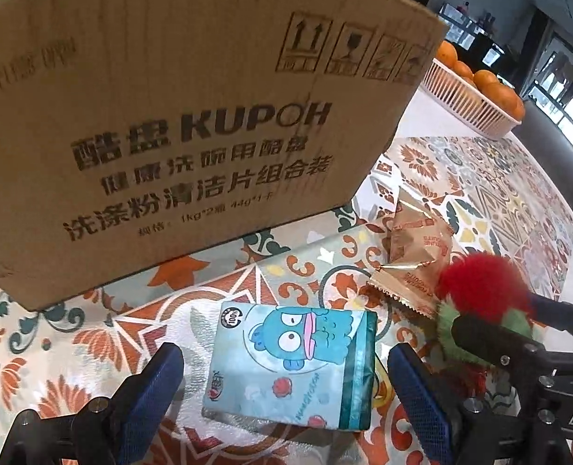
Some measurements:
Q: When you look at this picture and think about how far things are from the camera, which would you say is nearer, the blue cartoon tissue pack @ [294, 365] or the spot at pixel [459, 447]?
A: The spot at pixel [459, 447]
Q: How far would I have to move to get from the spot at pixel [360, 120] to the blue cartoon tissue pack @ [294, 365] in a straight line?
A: 5 inches
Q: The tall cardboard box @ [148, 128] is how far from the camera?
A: 3 inches
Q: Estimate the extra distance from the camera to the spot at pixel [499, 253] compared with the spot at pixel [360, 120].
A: 5 inches
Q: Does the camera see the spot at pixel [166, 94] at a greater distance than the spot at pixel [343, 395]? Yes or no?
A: No
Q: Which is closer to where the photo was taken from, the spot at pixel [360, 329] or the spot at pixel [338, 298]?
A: The spot at pixel [360, 329]
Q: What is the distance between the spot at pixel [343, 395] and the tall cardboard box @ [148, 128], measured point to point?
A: 5 inches
